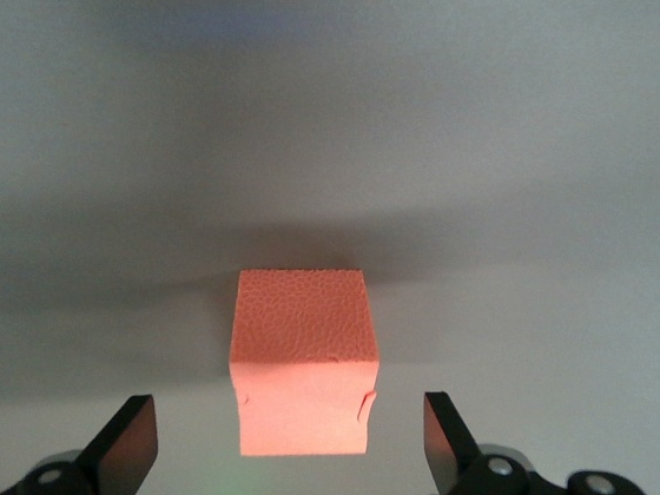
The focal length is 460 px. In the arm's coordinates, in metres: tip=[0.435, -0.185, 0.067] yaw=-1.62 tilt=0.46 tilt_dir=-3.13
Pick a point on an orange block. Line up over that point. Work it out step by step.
Orange block: pixel (303, 354)
Where the gripper would land: (291, 345)
Error right in the picture: about 0.005 m
Error up in the picture: about -0.001 m
Picture right, in the arm's axes = (cos(yaw), sin(yaw)) = (cos(-1.62), sin(-1.62)) = (-0.049, -0.999)
Picture up, in the arm's axes = (-sin(yaw), cos(yaw)) = (0.999, -0.049)
Move = error right * picture right + error up * picture up = 0.005 * (-0.049, -0.999) + (-0.001) * (0.999, -0.049) = (-0.001, -0.005) m
Goal = tip + move = (0.435, -0.185) + (-0.001, -0.005) = (0.434, -0.190) m
Length of the move = sqrt((-0.001)^2 + (-0.005)^2) = 0.005 m
Lined up already (within 0.02 m)? 0.005 < 0.02, so yes
